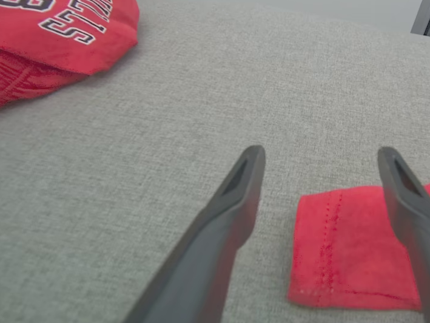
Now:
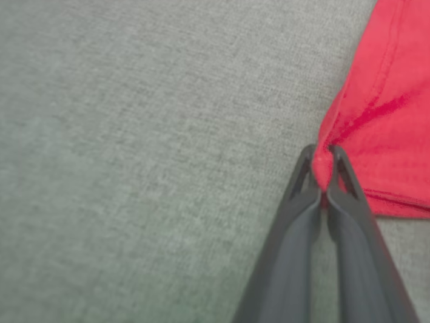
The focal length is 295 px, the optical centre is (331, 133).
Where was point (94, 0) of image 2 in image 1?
[11, 153]
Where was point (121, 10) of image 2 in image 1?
[35, 161]
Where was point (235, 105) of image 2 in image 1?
[135, 258]
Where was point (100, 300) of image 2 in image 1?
out of view
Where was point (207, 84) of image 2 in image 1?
[110, 237]
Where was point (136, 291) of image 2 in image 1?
out of view
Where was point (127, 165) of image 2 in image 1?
out of view
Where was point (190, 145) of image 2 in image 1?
[87, 313]
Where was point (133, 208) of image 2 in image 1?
out of view
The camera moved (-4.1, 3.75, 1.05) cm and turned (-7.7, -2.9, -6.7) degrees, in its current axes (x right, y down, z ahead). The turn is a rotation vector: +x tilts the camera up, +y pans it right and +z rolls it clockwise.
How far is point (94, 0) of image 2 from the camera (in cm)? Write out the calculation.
Same point in image 1: (11, 153)
Lens distortion: too large to triangulate
Estimated depth ≈ 14.2 cm
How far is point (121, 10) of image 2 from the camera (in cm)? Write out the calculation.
Same point in image 1: (35, 161)
Lens distortion: too large to triangulate
Estimated depth ≈ 14.1 cm
